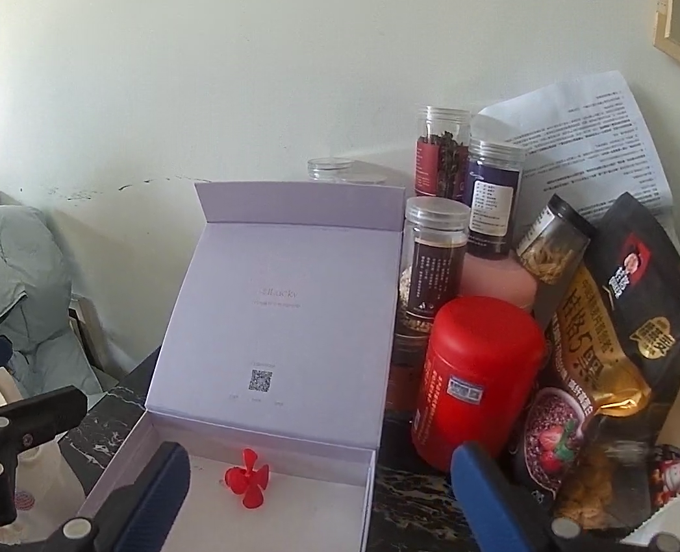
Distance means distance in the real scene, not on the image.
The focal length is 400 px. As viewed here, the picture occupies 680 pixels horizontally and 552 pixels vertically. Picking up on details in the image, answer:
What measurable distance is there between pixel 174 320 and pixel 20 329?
0.592 meters

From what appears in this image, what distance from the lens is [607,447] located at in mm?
298

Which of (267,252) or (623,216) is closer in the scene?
(623,216)

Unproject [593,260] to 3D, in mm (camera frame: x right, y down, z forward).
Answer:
(246, -24, 333)

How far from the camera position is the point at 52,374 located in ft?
2.364

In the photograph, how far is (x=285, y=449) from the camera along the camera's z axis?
0.326m

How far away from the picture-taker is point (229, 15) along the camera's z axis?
1.527ft

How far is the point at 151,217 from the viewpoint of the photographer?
66.3 cm

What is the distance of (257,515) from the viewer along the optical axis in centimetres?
30.0

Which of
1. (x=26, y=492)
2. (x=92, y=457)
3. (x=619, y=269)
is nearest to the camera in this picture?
(x=26, y=492)

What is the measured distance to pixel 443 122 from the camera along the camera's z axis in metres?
0.402

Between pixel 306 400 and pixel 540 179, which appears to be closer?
pixel 306 400

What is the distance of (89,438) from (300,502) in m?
0.259

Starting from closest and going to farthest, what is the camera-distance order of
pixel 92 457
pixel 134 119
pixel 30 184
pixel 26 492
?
pixel 26 492 < pixel 92 457 < pixel 134 119 < pixel 30 184

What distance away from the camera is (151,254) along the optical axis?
0.700 meters

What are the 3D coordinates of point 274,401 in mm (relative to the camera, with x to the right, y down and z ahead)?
(-58, 109, 335)

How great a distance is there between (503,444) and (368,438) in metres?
0.137

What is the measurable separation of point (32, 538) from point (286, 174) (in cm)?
52.3

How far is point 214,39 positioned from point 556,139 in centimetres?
46.8

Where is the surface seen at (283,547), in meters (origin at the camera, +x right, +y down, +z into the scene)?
(-0.045, 0.222, 0.272)

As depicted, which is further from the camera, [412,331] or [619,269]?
[412,331]

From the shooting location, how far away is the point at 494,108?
1.328ft

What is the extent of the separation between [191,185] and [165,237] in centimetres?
12.2
